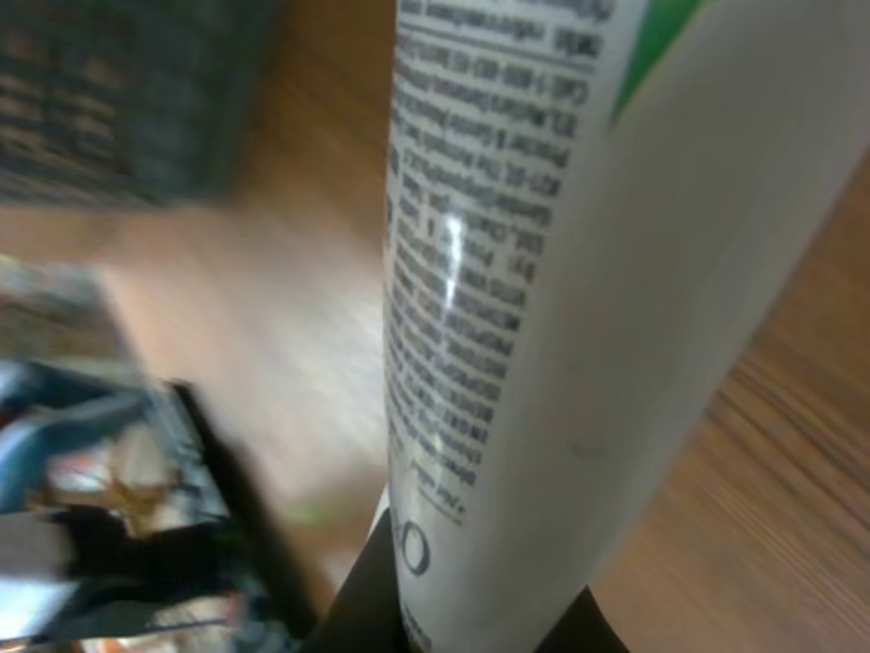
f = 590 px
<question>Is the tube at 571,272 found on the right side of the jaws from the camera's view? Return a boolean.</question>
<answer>True</answer>
